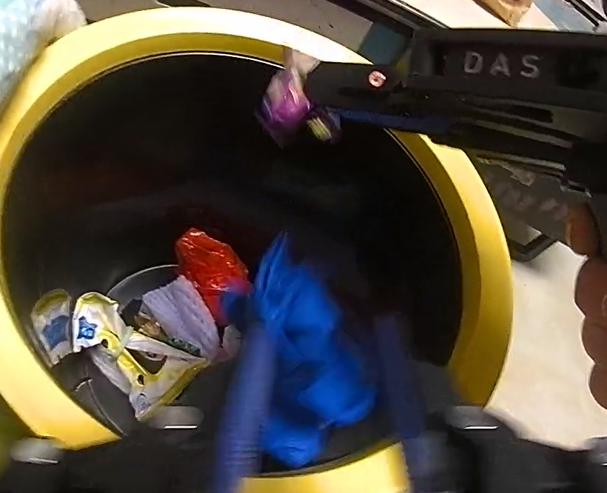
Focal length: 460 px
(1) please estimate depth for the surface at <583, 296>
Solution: I'd estimate 12 cm.
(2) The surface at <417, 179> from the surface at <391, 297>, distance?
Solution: I'd say 8 cm.
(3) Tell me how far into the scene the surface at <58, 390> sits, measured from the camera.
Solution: Around 13 cm.
